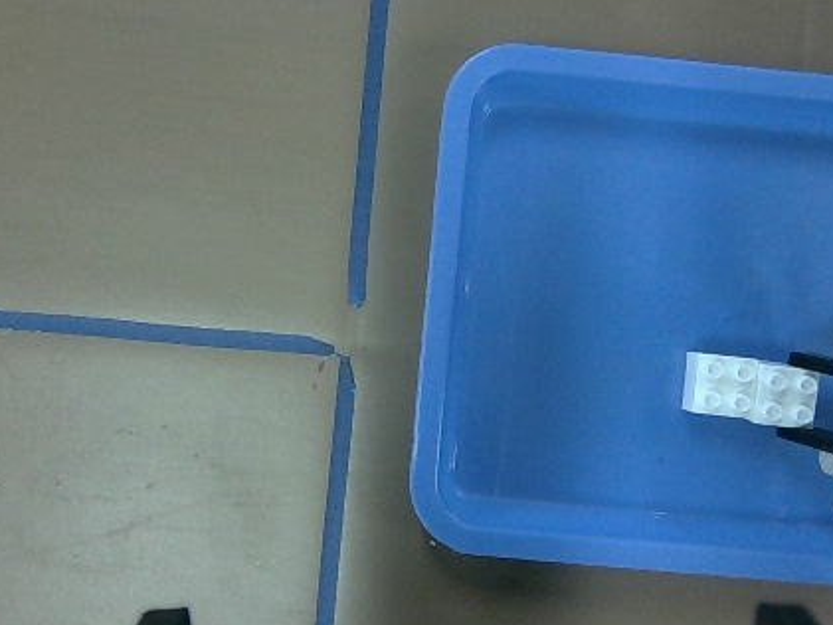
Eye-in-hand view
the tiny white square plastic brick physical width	3.2 cm
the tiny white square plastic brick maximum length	6.9 cm
